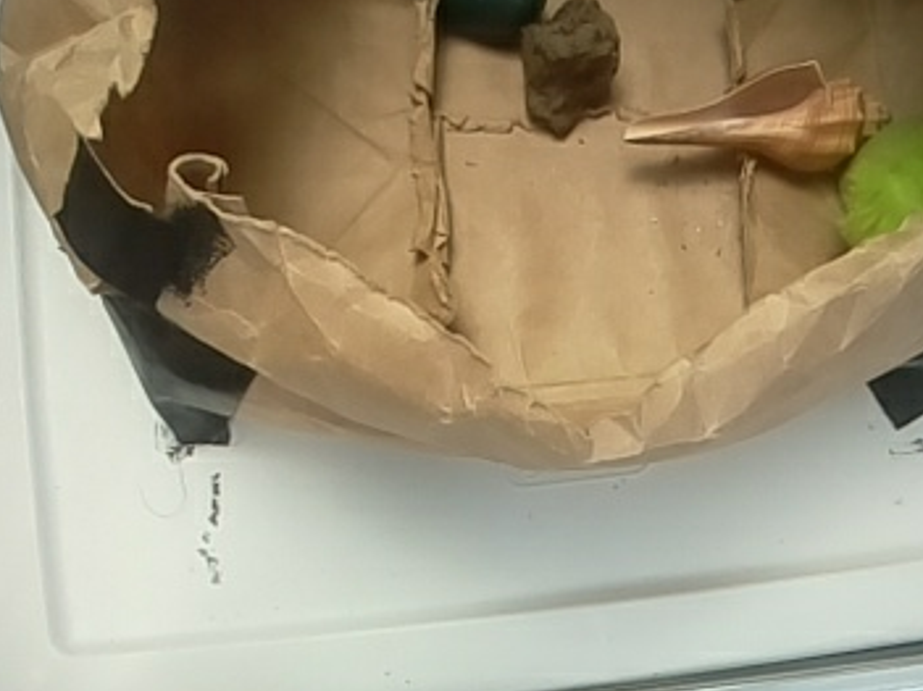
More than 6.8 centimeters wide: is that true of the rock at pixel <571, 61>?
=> no
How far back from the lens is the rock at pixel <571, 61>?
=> about 27.0 centimeters
